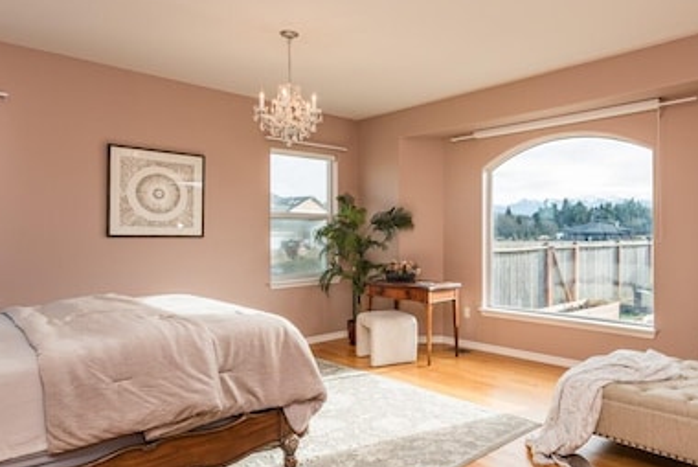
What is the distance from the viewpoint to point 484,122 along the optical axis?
4.75 m

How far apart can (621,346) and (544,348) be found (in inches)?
30.7

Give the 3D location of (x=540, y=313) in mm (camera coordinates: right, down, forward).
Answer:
(1861, 772, 4681)

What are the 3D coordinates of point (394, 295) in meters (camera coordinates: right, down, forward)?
(0.48, 0.61, 5.06)

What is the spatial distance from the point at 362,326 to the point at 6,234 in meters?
2.80

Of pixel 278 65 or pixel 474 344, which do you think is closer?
pixel 278 65

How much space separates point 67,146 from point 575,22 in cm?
386

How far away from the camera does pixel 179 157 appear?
16.1 ft

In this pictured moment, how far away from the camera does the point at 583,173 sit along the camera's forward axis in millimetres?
4456

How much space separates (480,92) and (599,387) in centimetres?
309

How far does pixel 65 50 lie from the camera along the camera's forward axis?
4.27 metres

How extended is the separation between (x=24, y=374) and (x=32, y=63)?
2987mm

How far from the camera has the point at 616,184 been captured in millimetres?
4183

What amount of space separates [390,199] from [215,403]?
11.8 ft

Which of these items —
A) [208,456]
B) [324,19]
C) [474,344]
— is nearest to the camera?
[208,456]

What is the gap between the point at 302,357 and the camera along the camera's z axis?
2.72 meters

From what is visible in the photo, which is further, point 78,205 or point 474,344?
point 474,344

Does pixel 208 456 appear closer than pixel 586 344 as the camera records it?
Yes

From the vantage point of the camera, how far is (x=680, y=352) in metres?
3.57

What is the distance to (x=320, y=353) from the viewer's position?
5248 mm

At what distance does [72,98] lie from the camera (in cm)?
442

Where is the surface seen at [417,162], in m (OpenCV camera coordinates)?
(0.79, -0.78, 5.59)

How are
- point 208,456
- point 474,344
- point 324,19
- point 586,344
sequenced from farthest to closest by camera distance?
point 474,344 → point 586,344 → point 324,19 → point 208,456
